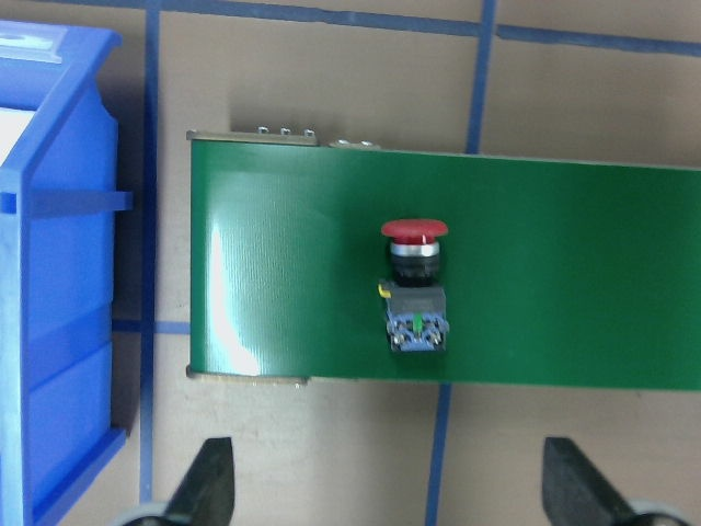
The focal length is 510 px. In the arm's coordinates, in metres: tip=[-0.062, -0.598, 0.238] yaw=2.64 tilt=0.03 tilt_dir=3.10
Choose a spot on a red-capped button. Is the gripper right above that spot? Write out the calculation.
Red-capped button: at (415, 287)
Going straight down, the gripper lands at: (366, 327)
Error right in the image ≈ 0.031 m
Error up in the image ≈ 0.027 m
Image right, in the arm's axes = (cos(yaw), sin(yaw)) = (cos(2.64), sin(2.64)) = (-0.877, 0.481)
Image up, in the arm's axes = (-sin(yaw), cos(yaw)) = (-0.481, -0.877)
Move = error right × image right + error up × image up = 0.031 × (-0.877, 0.481) + 0.027 × (-0.481, -0.877) = (-0.040, -0.009) m
Goal = tip + move = (-0.062, -0.598) + (-0.040, -0.009) = (-0.102, -0.607) m
Distance to move = √((-0.040)² + (-0.009)²) = 0.041 m
Lined up (within 0.02 m)? 0.041 ≥ 0.02, so no
